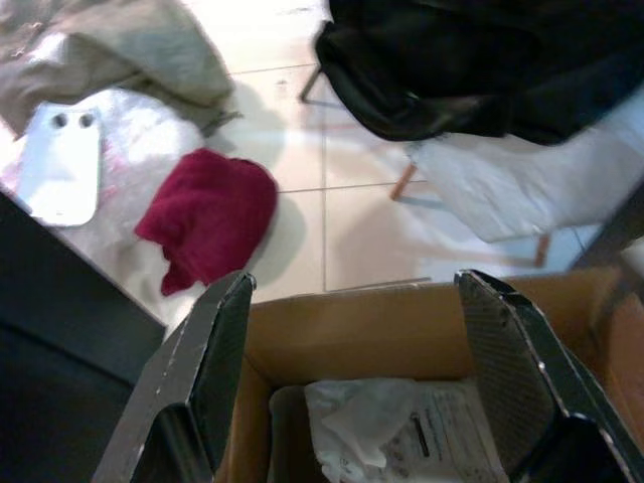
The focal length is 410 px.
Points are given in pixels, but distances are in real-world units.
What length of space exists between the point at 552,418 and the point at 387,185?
0.973 meters

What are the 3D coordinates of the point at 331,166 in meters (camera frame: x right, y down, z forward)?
(0.015, -0.192, 1.074)

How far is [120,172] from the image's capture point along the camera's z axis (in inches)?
32.87

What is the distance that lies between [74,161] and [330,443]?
72.3cm

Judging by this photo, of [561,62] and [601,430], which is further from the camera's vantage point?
[561,62]

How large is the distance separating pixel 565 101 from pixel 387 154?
611 mm

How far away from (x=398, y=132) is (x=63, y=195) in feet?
2.192

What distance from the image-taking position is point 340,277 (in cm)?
90.2

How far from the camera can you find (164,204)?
2.683ft

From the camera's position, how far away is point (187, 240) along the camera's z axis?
860 mm

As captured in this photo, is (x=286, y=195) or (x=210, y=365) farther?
(x=286, y=195)

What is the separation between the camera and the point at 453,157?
656 millimetres

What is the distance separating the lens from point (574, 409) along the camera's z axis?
64 mm

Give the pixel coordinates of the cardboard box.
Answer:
(401,331)

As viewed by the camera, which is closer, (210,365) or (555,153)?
(210,365)

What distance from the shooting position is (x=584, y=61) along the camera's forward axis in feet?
1.430

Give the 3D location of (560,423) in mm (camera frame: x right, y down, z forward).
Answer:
(38, 29, 65)

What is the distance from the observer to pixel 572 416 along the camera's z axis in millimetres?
64
